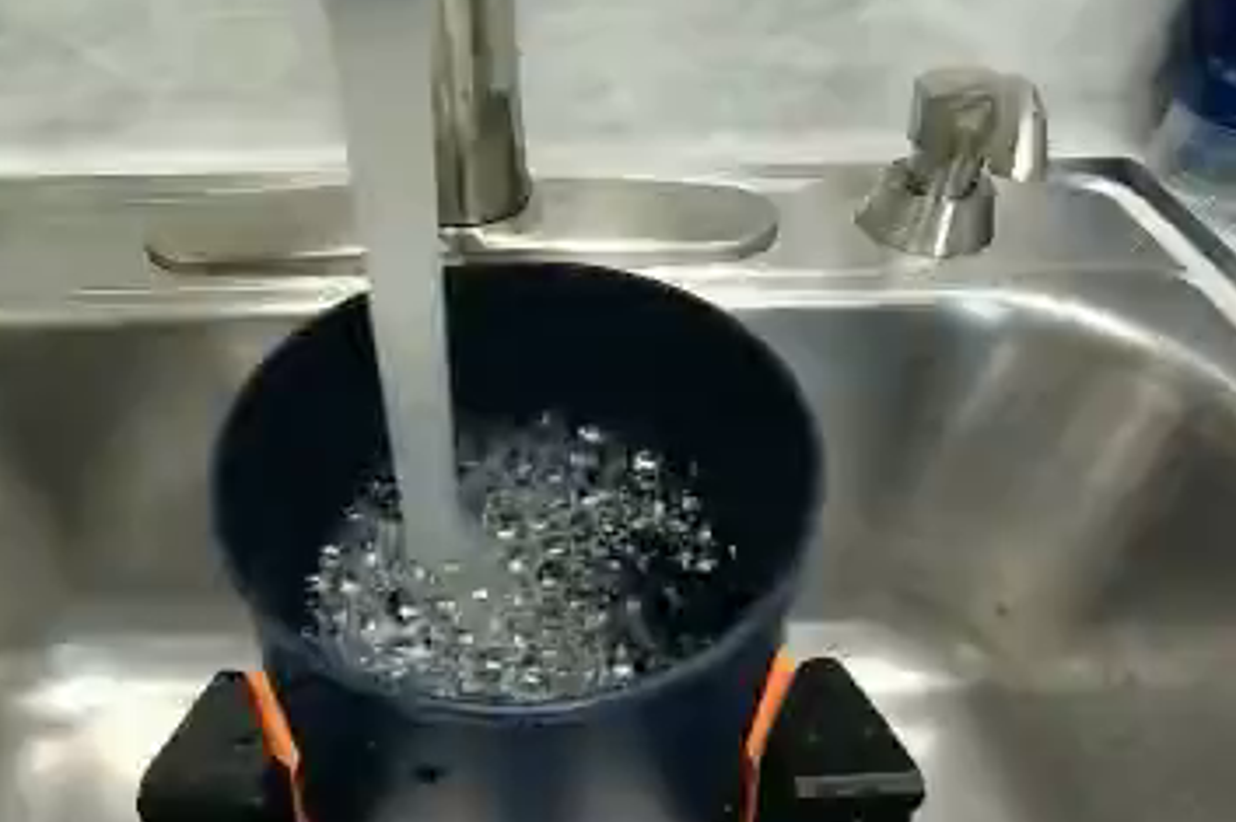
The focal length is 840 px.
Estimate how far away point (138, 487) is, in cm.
37.6
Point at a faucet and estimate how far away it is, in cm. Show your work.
Position in the image: (943, 204)
Endpoints: (924, 254), (1003, 75)
Span in the image = √((1003 - 924)² + (254 - 75)²) = 196 px
Actual span ≈ 7.2 cm
Depth = focal length · actual span / span in the image = 840 · 7.2 / 196 = 30.9 cm
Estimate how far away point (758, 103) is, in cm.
39.1
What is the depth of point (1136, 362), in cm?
30.7
